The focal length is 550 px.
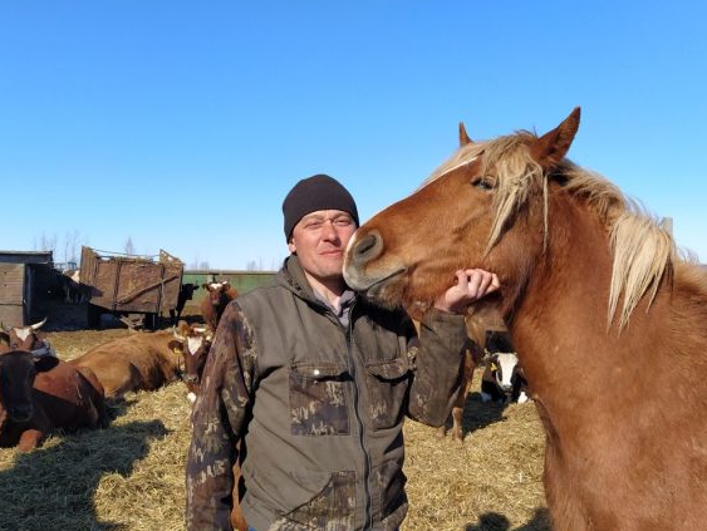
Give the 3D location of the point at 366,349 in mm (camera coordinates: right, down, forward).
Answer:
(53, 347, 2241)

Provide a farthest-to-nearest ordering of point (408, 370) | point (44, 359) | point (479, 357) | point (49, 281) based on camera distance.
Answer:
1. point (49, 281)
2. point (479, 357)
3. point (44, 359)
4. point (408, 370)

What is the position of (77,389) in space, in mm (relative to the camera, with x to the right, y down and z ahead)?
(-4470, 2019, 8935)

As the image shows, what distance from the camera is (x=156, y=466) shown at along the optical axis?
272 inches

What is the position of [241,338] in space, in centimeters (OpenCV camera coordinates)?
(-43, 28, 211)

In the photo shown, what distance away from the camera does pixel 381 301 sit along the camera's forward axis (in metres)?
2.13

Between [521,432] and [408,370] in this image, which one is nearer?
[408,370]

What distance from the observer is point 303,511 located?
198 centimetres

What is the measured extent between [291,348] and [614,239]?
4.39 feet

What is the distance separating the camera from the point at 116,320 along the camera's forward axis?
945 inches

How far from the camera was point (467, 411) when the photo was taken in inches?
407

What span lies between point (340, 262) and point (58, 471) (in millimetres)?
6251

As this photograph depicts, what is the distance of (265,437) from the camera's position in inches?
82.8

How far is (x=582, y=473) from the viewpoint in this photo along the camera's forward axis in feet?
6.61

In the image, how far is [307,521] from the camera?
1.98m

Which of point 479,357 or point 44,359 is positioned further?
point 479,357

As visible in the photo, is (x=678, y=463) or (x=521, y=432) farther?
(x=521, y=432)

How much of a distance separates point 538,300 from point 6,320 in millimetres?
23359

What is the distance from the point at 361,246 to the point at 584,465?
1.17 meters

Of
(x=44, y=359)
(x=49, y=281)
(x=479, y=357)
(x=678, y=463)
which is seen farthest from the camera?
(x=49, y=281)

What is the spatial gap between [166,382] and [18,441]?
5.09 meters

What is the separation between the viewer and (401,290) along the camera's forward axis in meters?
2.11

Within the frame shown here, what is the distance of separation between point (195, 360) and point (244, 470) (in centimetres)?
905
